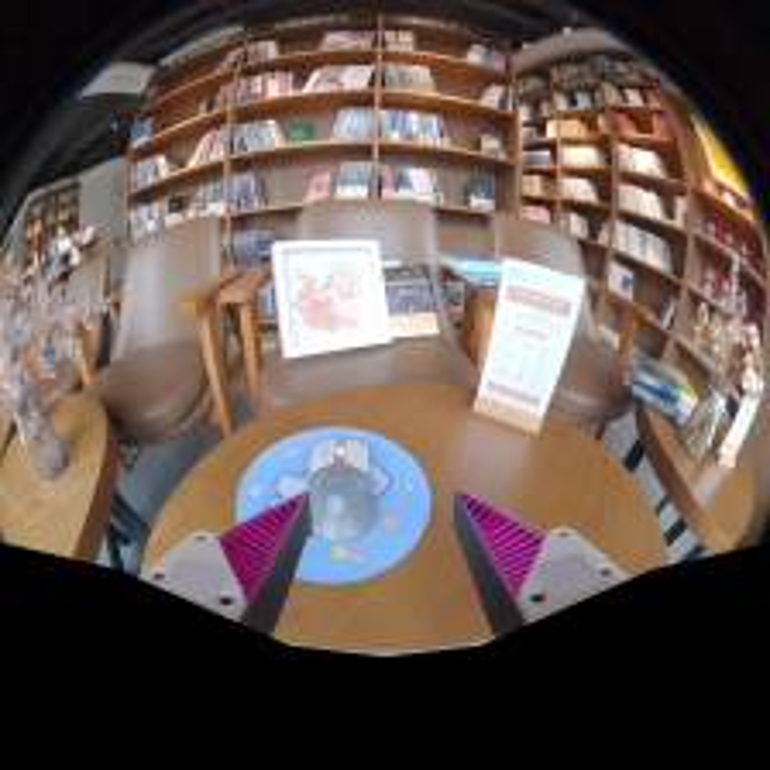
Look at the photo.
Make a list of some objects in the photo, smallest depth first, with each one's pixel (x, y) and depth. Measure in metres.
1. gray computer mouse: [342, 503], 0.241 m
2. round blue mouse pad: [400, 489], 0.303 m
3. wooden side table: [555, 476], 0.314 m
4. white menu sign: [537, 304], 0.318 m
5. brown leather chair: [589, 390], 0.646 m
6. brown leather chair: [166, 369], 0.668 m
7. white picture frame: [328, 293], 0.738 m
8. book: [410, 290], 0.840 m
9. brown leather chair: [403, 228], 0.849 m
10. book: [479, 190], 1.558 m
11. book: [317, 183], 1.573 m
12. book: [620, 280], 1.655 m

